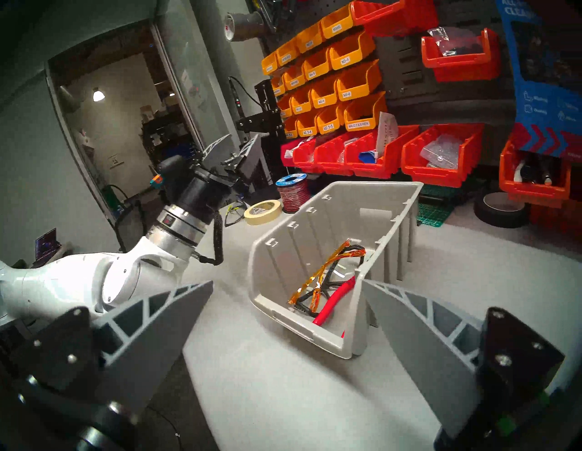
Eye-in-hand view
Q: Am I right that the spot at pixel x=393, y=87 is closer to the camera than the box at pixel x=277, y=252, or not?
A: no
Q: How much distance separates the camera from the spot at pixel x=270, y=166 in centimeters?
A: 88
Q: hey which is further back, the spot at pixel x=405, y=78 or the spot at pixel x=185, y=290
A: spot at pixel x=405, y=78
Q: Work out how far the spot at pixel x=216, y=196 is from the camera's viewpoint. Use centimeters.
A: 33
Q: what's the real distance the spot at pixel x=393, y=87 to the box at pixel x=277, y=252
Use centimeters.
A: 49
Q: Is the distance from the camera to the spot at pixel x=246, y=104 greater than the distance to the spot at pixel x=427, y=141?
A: yes
